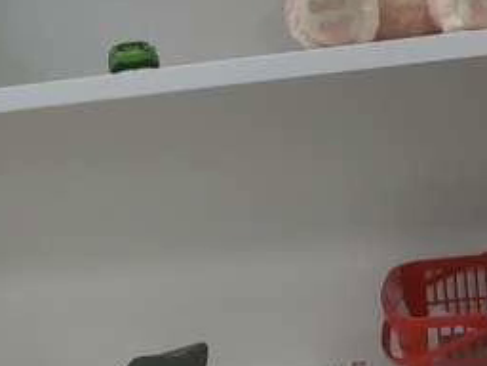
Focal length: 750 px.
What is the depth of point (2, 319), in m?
0.864
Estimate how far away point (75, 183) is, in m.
0.826
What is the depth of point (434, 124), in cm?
78.0
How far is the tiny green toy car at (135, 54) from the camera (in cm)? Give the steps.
Real span ≈ 3.9 cm
Opposite edges: (108, 59), (157, 51)
Apparent span = √((157 - 108)² + (59 - 51)²) = 50 px
Depth = focal length · real span / apparent span = 750 · 3.9 / 50 = 58.5 cm
